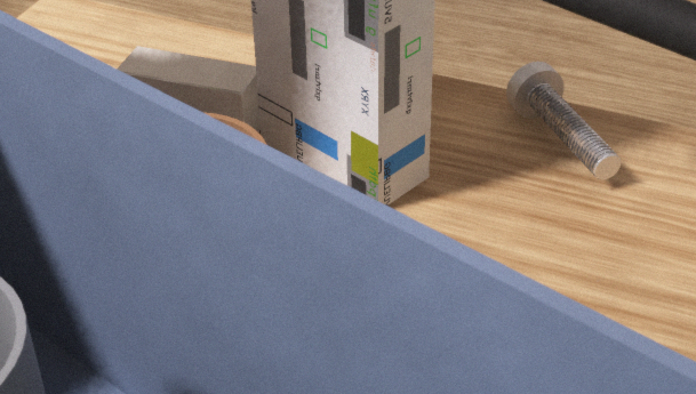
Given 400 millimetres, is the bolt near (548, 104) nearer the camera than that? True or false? False.
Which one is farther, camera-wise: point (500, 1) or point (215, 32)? Point (500, 1).
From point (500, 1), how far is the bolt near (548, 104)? 1913 millimetres.
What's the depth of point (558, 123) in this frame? 628 millimetres.
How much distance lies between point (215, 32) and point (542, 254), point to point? 277 millimetres.
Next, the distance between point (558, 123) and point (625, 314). 129 millimetres.
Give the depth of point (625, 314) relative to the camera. 539 millimetres.
